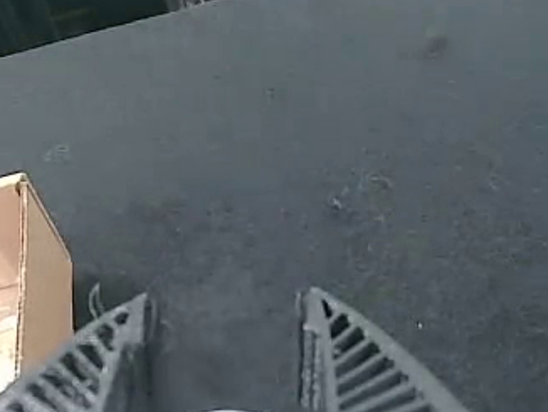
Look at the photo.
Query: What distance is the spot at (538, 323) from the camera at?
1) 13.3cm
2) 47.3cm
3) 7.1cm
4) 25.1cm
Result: 4)
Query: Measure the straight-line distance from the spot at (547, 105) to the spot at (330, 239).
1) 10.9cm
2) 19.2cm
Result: 1)
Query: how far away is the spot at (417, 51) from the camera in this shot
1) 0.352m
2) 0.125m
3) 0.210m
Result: 1)
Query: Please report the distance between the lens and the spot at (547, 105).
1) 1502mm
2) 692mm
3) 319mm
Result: 3)
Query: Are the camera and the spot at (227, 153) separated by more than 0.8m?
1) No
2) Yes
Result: 1)
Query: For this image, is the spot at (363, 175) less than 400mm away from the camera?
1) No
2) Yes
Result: 2)
